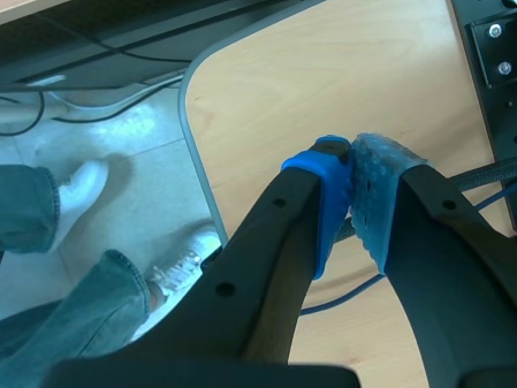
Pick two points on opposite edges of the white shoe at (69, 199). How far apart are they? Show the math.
True span: about 7.2 cm
Edges: (58, 190), (84, 212)
Apparent span = sqrt((84 - 58)^2 + (212 - 190)^2) = 34 px
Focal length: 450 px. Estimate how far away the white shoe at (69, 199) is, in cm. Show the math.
Depth = focal length * true span / apparent span = 450 * 7.2 / 34 = 95.3 cm
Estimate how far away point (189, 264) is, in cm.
106.6
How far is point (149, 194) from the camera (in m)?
1.11
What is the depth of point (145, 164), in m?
1.11
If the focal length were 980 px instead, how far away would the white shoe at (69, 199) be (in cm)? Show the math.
Depth = focal length * true span / apparent span = 980 * 7.2 / 34 = 207.5 cm
